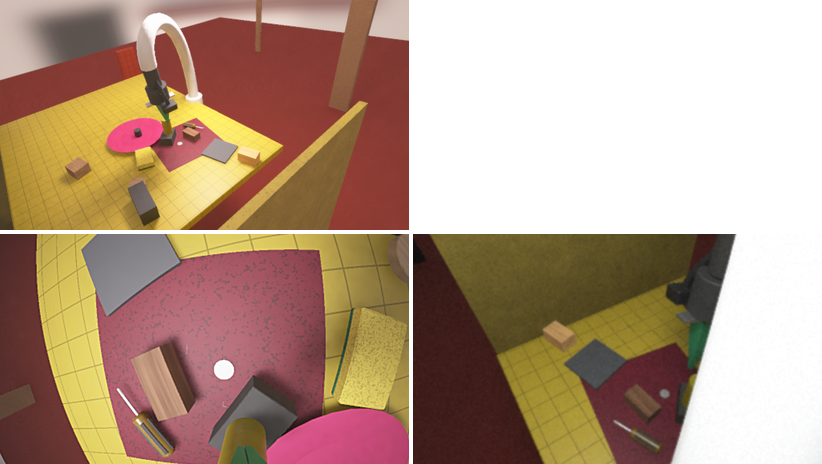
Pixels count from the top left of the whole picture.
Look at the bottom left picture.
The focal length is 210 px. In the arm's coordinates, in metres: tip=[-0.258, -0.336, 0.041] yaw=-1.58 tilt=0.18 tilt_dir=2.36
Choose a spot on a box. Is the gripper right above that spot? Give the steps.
Box: at (259, 410)
Going straight down, the gripper lands at: (248, 403)
Error right in the picture ≈ 0.010 m
Error up in the picture ≈ -0.007 m
Picture right, in the arm's axes = (cos(yaw), sin(yaw)) = (cos(-1.58), sin(-1.58)) = (-0.009, -1.000)
Picture up, in the arm's axes = (-sin(yaw), cos(yaw)) = (1.000, -0.009)
Move = error right · picture right + error up · picture up = 0.010 · (-0.009, -1.000) + (-0.007) · (1.000, -0.009) = (-0.007, -0.010) m
Goal = tip + move = (-0.258, -0.336) + (-0.007, -0.010) = (-0.265, -0.346) m
Distance to move = √((-0.007)² + (-0.010)²) = 0.012 m
Lined up (within 0.02 m)? 0.012 < 0.02, so yes
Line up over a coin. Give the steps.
Coin: at (224, 369)
Going straight down, the gripper lands at: (248, 403)
Error right in the picture ≈ -0.025 m
Error up in the picture ≈ 0.019 m
Picture right, in the arm's axes = (cos(yaw), sin(yaw)) = (cos(-1.58), sin(-1.58)) = (-0.009, -1.000)
Picture up, in the arm's axes = (-sin(yaw), cos(yaw)) = (1.000, -0.009)
Move = error right · picture right + error up · picture up = -0.025 · (-0.009, -1.000) + 0.019 · (1.000, -0.009) = (0.019, 0.025) m
Goal = tip + move = (-0.258, -0.336) + (0.019, 0.025) = (-0.239, -0.311) m
Distance to move = √(0.019² + 0.025²) = 0.031 m
Lined up already (within 0.02 m)? 0.031 ≥ 0.02, so no
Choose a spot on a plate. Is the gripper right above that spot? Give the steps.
Plate: at (346, 457)
Going straight down, the gripper lands at: (248, 403)
Error right in the picture ≈ 0.128 m
Error up in the picture ≈ -0.090 m
Picture right, in the arm's axes = (cos(yaw), sin(yaw)) = (cos(-1.58), sin(-1.58)) = (-0.009, -1.000)
Picture up, in the arm's axes = (-sin(yaw), cos(yaw)) = (1.000, -0.009)
Move = error right · picture right + error up · picture up = 0.128 · (-0.009, -1.000) + (-0.090) · (1.000, -0.009) = (-0.091, -0.127) m
Goal = tip + move = (-0.258, -0.336) + (-0.091, -0.127) = (-0.349, -0.463) m
Distance to move = √((-0.091)² + (-0.127)²) = 0.156 m
Lined up (within 0.02 m)? 0.156 ≥ 0.02, so no
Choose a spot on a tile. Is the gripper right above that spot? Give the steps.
Tile: at (129, 256)
Going straight down, the gripper lands at: (248, 403)
Error right in the picture ≈ -0.131 m
Error up in the picture ≈ 0.143 m
Picture right, in the arm's axes = (cos(yaw), sin(yaw)) = (cos(-1.58), sin(-1.58)) = (-0.009, -1.000)
Picture up, in the arm's axes = (-sin(yaw), cos(yaw)) = (1.000, -0.009)
Move = error right · picture right + error up · picture up = -0.131 · (-0.009, -1.000) + 0.143 · (1.000, -0.009) = (0.144, 0.130) m
Goal = tip + move = (-0.258, -0.336) + (0.144, 0.130) = (-0.114, -0.206) m
Distance to move = √(0.144² + 0.130²) = 0.194 m
Lined up (within 0.02 m)? 0.194 ≥ 0.02, so no
